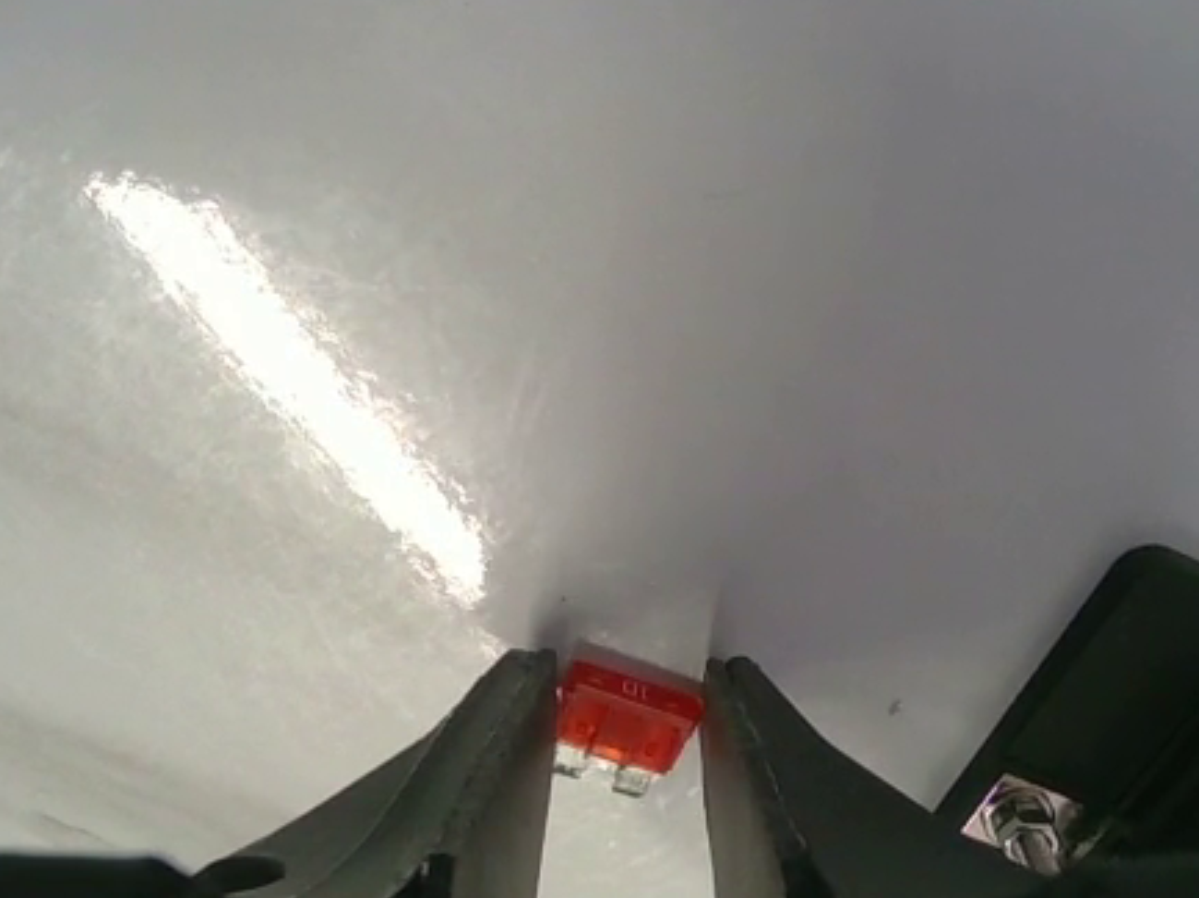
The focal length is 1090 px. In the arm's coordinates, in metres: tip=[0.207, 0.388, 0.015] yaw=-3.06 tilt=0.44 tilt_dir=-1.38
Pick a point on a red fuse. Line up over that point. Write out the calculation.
Red fuse: at (629, 716)
Spot straight below the gripper: (606, 674)
Gap right in the image ≈ 0.003 m
Gap up in the image ≈ -0.006 m
Image right, in the arm's axes = (cos(yaw), sin(yaw)) = (cos(-3.06), sin(-3.06)) = (-0.997, -0.082)
Image up, in the arm's axes = (-sin(yaw), cos(yaw)) = (0.082, -0.997)
Move = gap right × image right + gap up × image up = 0.003 × (-0.997, -0.082) + (-0.006) × (0.082, -0.997) = (-0.003, 0.006) m
Target = tip + move = (0.207, 0.388) + (-0.003, 0.006) = (0.204, 0.394) m
Length of the move = √((-0.003)² + 0.006²) = 0.007 m
Lined up before the move (within 0.02 m)? 0.007 < 0.02, so yes
